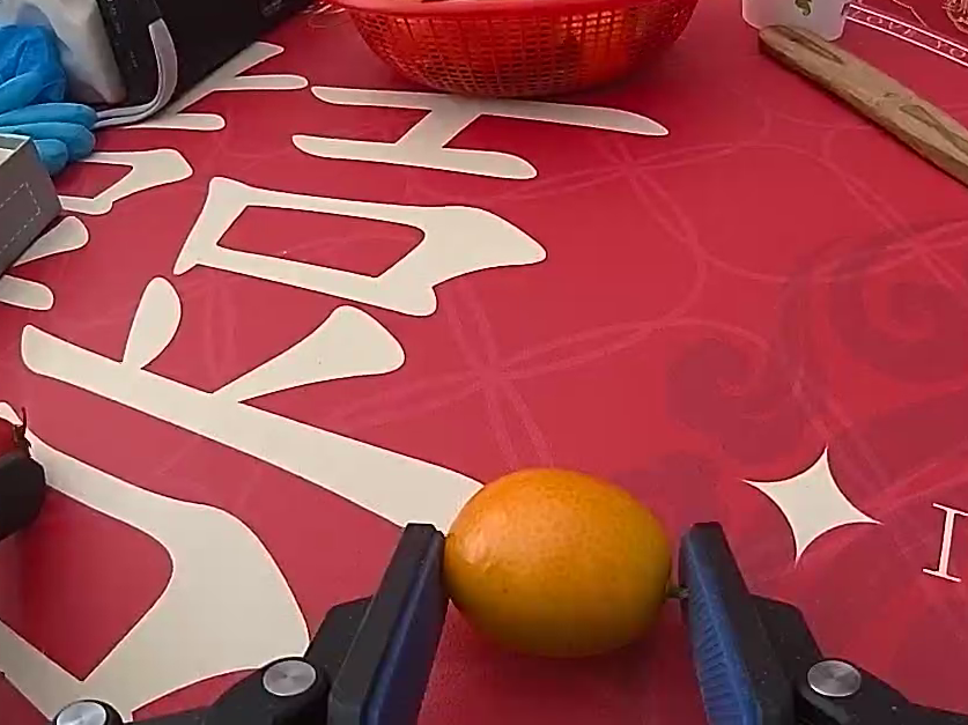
5 cm: is the small orange fruit wider than that?
=> No.
Which is further off, the red tablecloth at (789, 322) or the small orange fruit?
=> red tablecloth
how far the small orange fruit at (558, 561) from the red tablecloth
(Unit: centimeters) A rough figure will do.
=> 10
